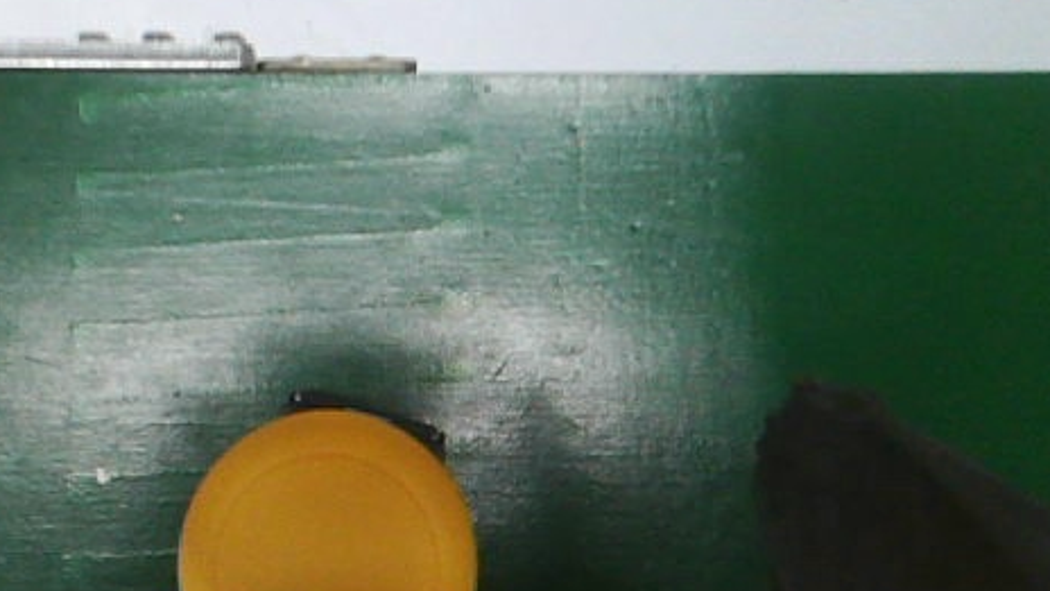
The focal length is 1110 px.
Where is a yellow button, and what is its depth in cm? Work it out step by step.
Pixel: (326, 555)
Edge pixels: (179, 564), (476, 564)
Span in pixels = 476 - 179 = 297 px
Actual span ≈ 3.9 cm
Depth = focal length * actual span / span in pixels = 1110 * 3.9 / 297 = 14.6 cm
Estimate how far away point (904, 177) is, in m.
0.221
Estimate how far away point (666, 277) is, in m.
0.218
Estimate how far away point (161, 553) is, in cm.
21.0
